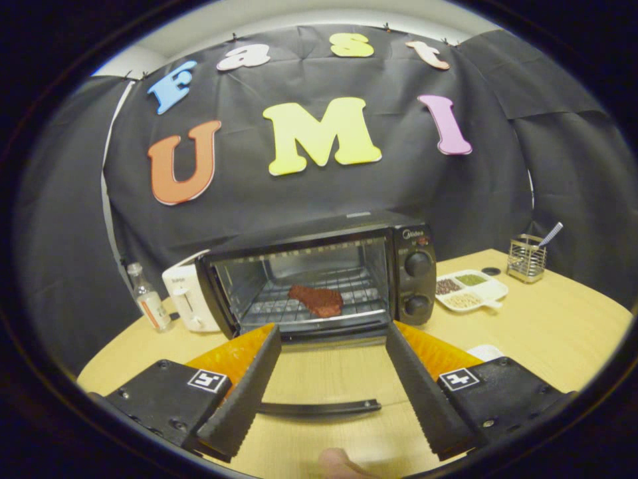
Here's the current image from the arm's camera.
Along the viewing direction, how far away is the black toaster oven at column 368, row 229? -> Depth: 26.9 cm.
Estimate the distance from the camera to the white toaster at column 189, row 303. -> Roughly 34.8 cm from the viewpoint.
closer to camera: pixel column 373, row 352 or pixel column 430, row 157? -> Looks like pixel column 373, row 352.
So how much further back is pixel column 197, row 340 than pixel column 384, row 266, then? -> Pixel column 197, row 340 is 4.6 cm farther back.
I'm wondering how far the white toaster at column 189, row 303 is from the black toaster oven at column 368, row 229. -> Somewhere around 36.5 cm.
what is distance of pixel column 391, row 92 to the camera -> It's 57.8 cm away.
